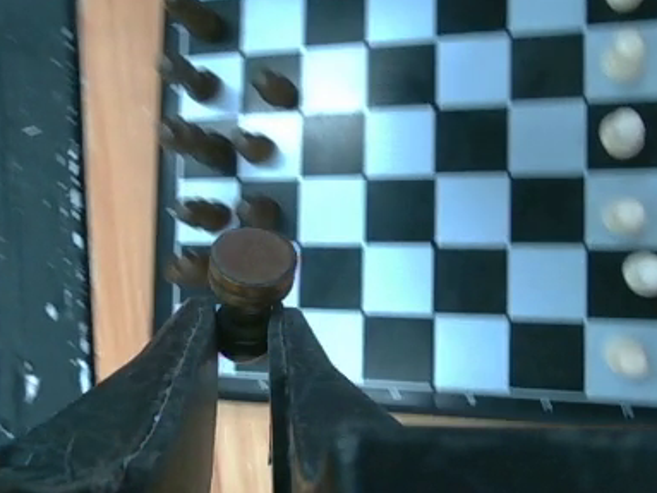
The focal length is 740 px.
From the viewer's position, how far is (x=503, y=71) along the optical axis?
1.096ft

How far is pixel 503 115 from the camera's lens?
1.093ft

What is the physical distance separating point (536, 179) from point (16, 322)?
0.290 metres

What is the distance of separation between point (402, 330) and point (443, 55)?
0.127 m

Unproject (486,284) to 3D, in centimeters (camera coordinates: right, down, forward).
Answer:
(6.9, 1.7, 33.3)

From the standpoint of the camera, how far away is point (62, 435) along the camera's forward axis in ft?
0.260

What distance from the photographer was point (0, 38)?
0.420 m

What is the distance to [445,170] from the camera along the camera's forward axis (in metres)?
0.339

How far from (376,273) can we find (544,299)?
74 millimetres

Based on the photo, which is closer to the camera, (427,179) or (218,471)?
(427,179)

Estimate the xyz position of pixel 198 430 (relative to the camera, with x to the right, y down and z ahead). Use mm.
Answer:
(-19, 27, 107)

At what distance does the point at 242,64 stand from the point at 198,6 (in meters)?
0.036

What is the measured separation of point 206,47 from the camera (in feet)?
1.215

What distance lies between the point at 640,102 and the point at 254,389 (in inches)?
8.47

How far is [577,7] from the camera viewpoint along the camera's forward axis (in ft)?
1.074

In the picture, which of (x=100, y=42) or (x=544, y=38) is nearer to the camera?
(x=544, y=38)

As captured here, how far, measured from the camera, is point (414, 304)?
13.38 inches

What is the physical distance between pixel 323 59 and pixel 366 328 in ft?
0.427

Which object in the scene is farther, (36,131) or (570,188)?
(36,131)

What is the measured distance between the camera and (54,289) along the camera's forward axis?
405 mm

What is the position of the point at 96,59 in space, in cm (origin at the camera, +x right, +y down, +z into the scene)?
(-13.1, -10.6, 40.5)

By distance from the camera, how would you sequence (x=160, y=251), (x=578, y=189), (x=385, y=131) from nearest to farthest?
1. (x=578, y=189)
2. (x=385, y=131)
3. (x=160, y=251)

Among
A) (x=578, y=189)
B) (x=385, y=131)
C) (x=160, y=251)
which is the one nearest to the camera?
(x=578, y=189)
